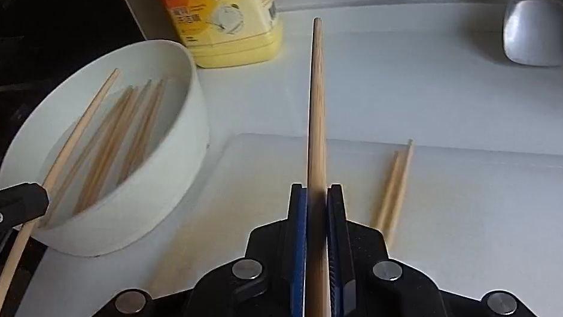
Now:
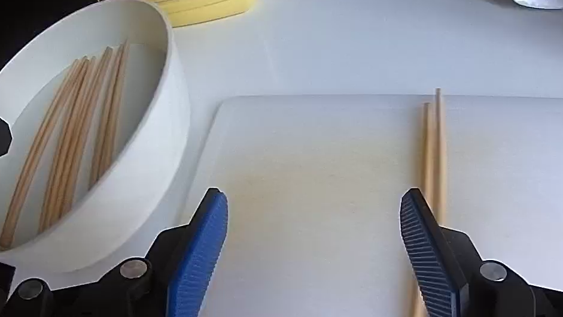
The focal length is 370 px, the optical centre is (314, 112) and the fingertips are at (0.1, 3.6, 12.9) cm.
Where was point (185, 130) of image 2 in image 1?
[200, 156]
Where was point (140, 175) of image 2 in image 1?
[157, 186]
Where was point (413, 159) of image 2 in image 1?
[374, 199]
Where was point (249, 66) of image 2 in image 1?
[262, 108]
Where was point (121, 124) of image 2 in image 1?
[150, 143]
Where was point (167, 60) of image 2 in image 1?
[187, 98]
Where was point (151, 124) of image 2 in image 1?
[168, 148]
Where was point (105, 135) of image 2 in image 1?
[136, 150]
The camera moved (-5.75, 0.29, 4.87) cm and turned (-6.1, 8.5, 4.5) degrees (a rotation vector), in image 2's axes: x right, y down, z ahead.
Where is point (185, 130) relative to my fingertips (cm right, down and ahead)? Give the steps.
Same point in image 1: (200, 156)
Lens distortion: small
Without the rotation = (200, 156) rotated by (6.1, -8.5, -4.5) degrees = (140, 129)
Shift in x = 140 - 185 = -45 px
Pixels from centre = 140 - 314 = -174 px
Depth = (focal length * move right - pixels from centre * move ahead) / shift = (370 * (-5.75) - (-174) * 4.87) / (-45) = (-2127.5 - (-847.38)) / (-45) = -1280.12 / (-45) = 28.4 cm
Right of the camera ~ -10.4 cm
Down from the camera ~ 1.4 cm
From the fingertips = (right, down, depth) - fingertips = (-10.4, 1.4, 28.4) - (0.1, 3.6, 12.9) = (-10.5, -2.2, 15.5) cm
Between the fingers? no
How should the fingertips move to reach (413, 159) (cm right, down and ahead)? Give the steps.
Same point in image 1: (374, 199)
Lens distortion: small
Without the rotation = (374, 199) rotated by (6.1, -8.5, -4.5) degrees = (323, 155)
Shift in x = 323 - 413 = -90 px
Pixels from centre = 323 - 314 = 9 px
Depth = (focal length * move right - pixels from centre * move ahead) / shift = (370 * (-5.75) - 9 * 4.87) / (-90) = (-2127.5 - 43.83) / (-90) = -2171.33 / (-90) = 24.1 cm
Right of the camera ~ 6.7 cm
Down from the camera ~ 3.1 cm
From the fingertips = (right, down, depth) - fingertips = (6.7, 3.1, 24.1) - (0.1, 3.6, 12.9) = (6.6, -0.5, 11.2) cm
Between the fingers? no
